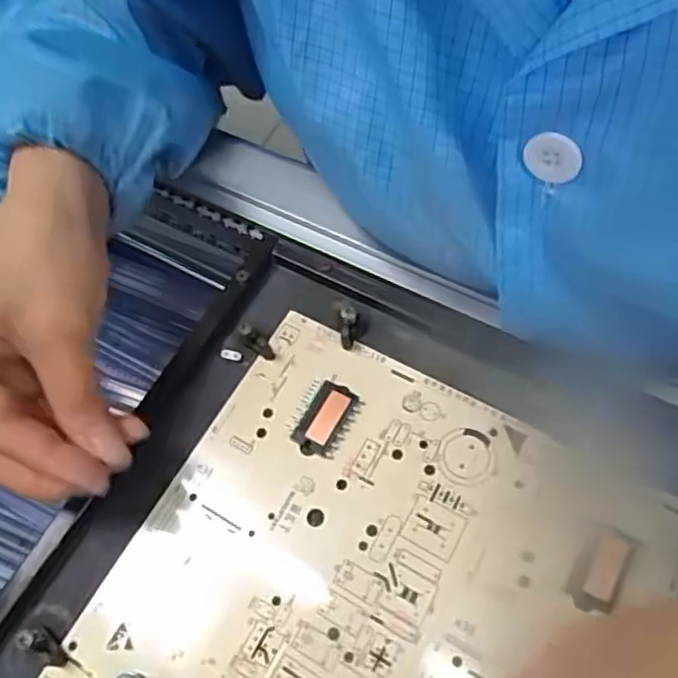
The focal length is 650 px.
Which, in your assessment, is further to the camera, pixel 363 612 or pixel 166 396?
pixel 166 396

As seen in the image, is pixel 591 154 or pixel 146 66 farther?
pixel 146 66

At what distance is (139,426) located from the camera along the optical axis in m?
0.274

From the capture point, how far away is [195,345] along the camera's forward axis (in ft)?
1.060

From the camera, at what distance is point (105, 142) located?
0.286 metres

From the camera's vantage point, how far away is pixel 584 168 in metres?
0.218

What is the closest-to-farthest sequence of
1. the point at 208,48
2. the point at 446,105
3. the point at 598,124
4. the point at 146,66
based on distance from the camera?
the point at 598,124
the point at 446,105
the point at 146,66
the point at 208,48

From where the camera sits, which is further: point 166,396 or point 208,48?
point 208,48

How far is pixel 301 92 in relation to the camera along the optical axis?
0.265 metres

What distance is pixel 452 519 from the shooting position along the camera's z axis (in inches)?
11.03

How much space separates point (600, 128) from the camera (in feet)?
0.673

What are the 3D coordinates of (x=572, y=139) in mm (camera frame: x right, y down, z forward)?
(77, -66, 213)

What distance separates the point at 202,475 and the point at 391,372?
0.332 ft

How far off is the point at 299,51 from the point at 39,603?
25.6cm

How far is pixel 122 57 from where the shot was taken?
12.83 inches

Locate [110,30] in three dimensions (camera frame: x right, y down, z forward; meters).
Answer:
(-0.114, -0.154, 0.323)

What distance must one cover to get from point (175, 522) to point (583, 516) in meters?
0.178

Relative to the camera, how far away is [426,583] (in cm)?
26.9

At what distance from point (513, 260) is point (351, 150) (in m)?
0.080

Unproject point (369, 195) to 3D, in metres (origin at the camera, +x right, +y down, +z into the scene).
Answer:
(0.013, -0.062, 0.279)

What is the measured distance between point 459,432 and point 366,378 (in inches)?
2.03

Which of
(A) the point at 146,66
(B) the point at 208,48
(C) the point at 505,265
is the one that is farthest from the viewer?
(B) the point at 208,48

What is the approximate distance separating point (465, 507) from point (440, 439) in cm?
3.2
